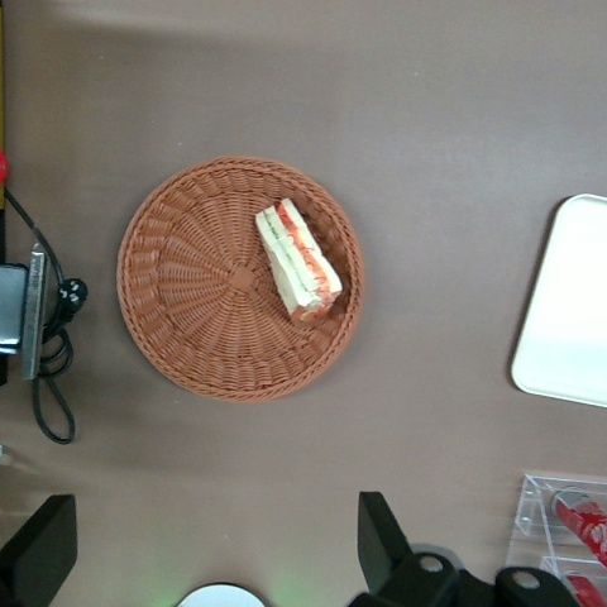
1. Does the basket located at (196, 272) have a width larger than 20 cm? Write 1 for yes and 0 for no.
1
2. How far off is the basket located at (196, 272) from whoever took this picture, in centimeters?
61.3 cm.
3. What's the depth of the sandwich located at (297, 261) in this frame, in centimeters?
52.4 cm.
